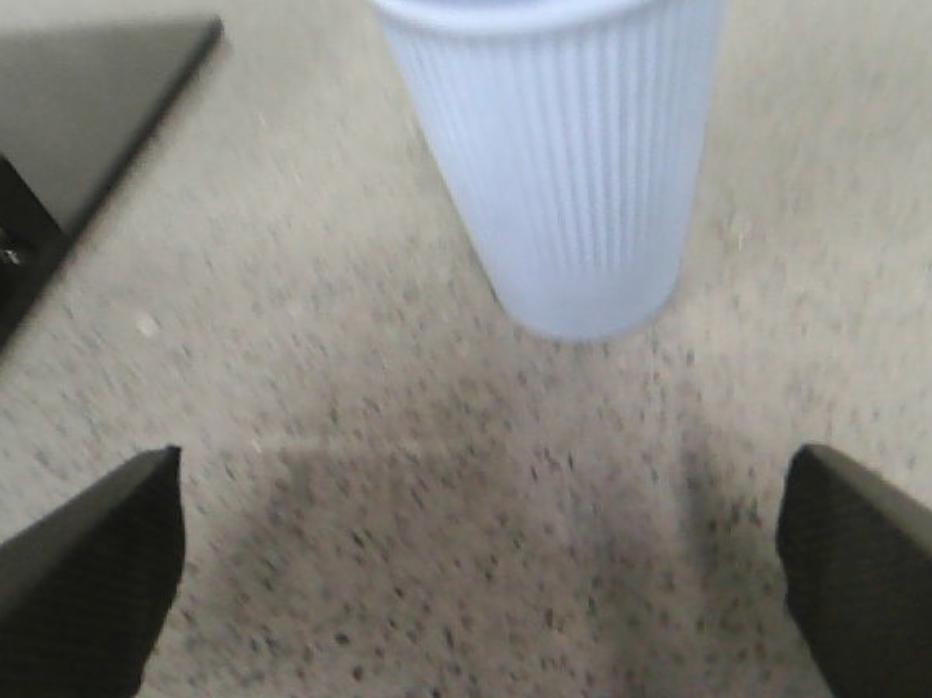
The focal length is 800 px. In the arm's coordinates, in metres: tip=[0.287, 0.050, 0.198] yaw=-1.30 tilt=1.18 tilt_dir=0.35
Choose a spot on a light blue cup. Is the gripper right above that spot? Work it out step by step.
Light blue cup: pixel (555, 36)
Where the gripper would land: (573, 692)
Offset right in the picture ~ 0.020 m, ignoring height (the point only appears left of the landing spot because of the viewpoint)
Offset up in the picture ~ 0.073 m
Picture right, in the arm's axes = (cos(yaw), sin(yaw)) = (cos(-1.30), sin(-1.30)) = (0.267, -0.964)
Picture up, in the arm's axes = (-sin(yaw), cos(yaw)) = (0.964, 0.267)
Move = offset right * picture right + offset up * picture up = 0.020 * (0.267, -0.964) + 0.073 * (0.964, 0.267) = (0.076, 0.000) m
Target = tip + move = (0.287, 0.050) + (0.076, 0.000) = (0.363, 0.050) m
Length of the move = sqrt(0.076**2 + 0.000**2) = 0.076 m
Lined up (within 0.02 m)? 0.076 >= 0.02, so no
